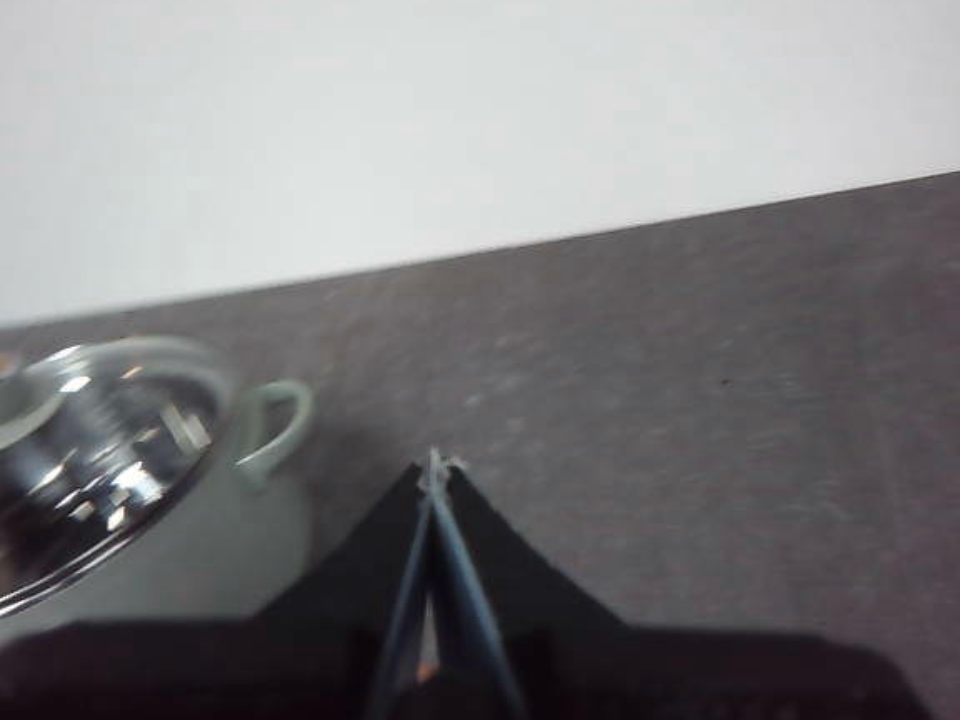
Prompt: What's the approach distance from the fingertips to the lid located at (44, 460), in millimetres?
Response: 305 millimetres

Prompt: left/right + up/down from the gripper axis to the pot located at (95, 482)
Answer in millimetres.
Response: 221 millimetres left, 191 millimetres down

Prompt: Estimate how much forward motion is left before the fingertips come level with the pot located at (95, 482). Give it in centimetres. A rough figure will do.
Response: 31 centimetres

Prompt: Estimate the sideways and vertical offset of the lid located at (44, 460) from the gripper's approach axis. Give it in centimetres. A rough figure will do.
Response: 25 centimetres left, 17 centimetres down

